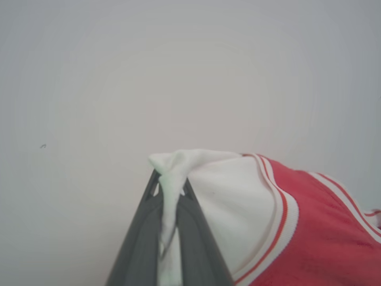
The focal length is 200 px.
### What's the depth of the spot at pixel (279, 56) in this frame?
31.2 centimetres, roughly.

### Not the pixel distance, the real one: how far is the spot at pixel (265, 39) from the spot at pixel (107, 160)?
About 29.3 centimetres, straight-line.

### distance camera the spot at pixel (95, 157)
Its depth is about 24.7 centimetres.

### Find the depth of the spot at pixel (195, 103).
28.3 centimetres.

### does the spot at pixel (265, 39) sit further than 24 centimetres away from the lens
Yes

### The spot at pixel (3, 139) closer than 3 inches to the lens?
No

